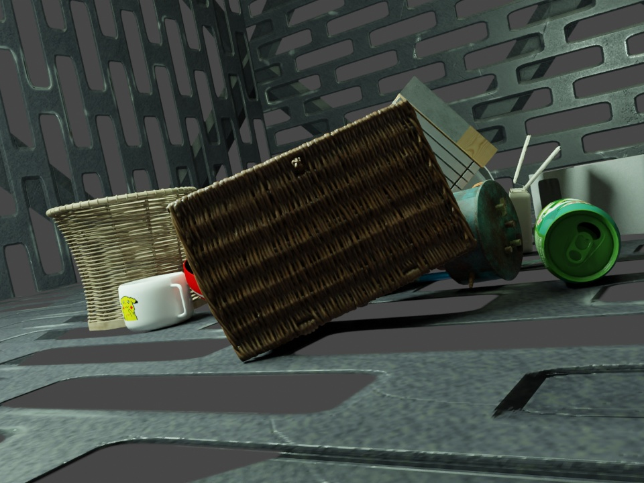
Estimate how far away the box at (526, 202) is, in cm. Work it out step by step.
Edges: (558, 145), (530, 252)
True size ≈ 17.6 cm
Size in pixels = √((558 − 530)² + (252 − 145)²) = 111 px
Focal length ≈ 620 px
Distance = focal length × true size / size in pixels = 620 × 17.6 / 111 = 98.3 cm
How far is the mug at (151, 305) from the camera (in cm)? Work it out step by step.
Edges: (121, 310), (191, 294)
True size ≈ 10.2 cm
Size in pixels = √((191 − 121)² + (310 − 294)²) = 72 px
Distance = focal length × true size / size in pixels = 620 × 10.2 / 72 = 87.8 cm
